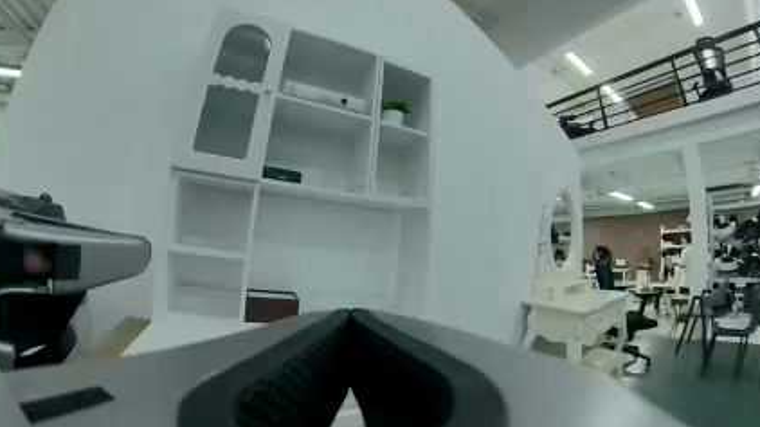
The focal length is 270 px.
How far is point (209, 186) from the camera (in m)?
1.006
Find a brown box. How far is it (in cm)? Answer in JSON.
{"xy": [269, 307], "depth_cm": 91.8}
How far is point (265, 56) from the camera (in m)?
0.945
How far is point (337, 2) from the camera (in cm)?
136.1
